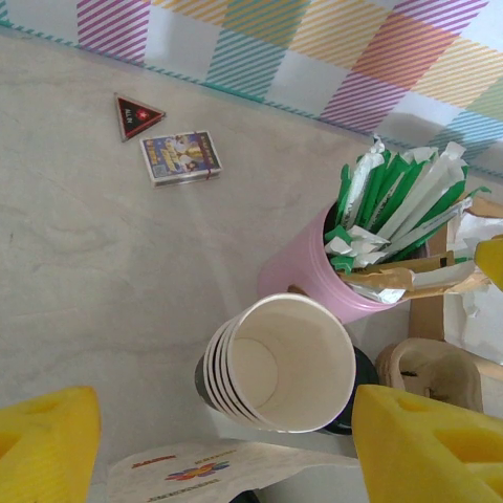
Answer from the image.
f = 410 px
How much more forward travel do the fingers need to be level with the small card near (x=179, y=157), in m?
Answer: 0.420 m.
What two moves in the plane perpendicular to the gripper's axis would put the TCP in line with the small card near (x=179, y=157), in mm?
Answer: Left by 50 mm / down by 40 mm.
